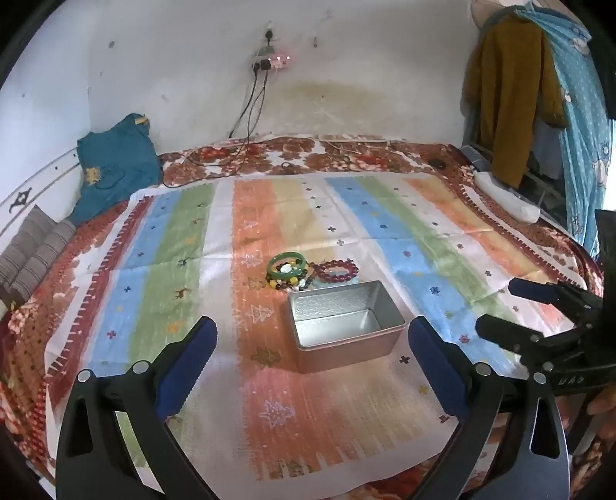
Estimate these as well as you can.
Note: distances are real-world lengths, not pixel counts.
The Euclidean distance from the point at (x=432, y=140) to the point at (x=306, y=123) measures 74.9 centimetres.
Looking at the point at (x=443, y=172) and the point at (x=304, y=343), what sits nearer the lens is the point at (x=304, y=343).
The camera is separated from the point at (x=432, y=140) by 114.5 centimetres.
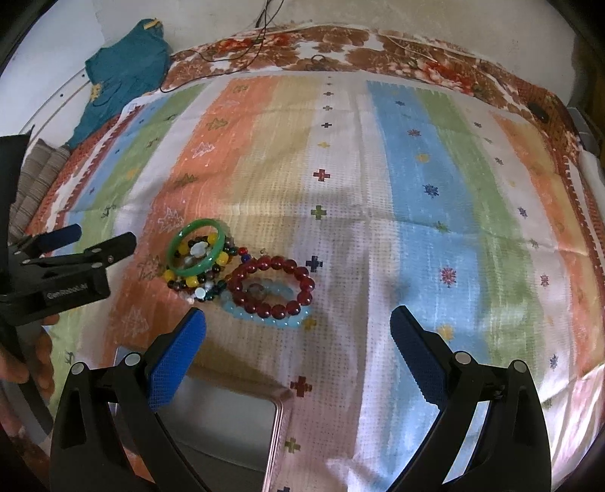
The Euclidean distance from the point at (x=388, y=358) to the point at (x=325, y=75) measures 55.2 centimetres.
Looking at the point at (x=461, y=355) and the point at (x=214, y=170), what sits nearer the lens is the point at (x=461, y=355).
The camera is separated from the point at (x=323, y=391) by 17.0 centimetres.
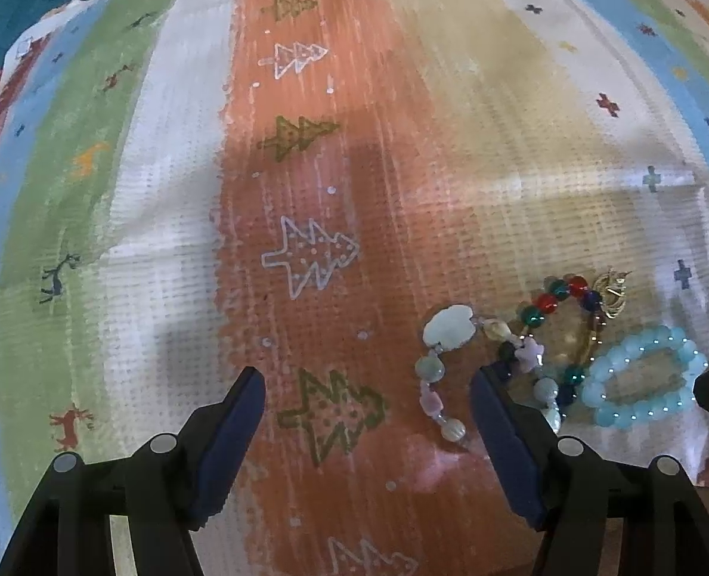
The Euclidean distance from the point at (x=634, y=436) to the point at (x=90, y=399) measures 25.8 centimetres.
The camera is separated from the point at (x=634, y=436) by 12.3 centimetres.
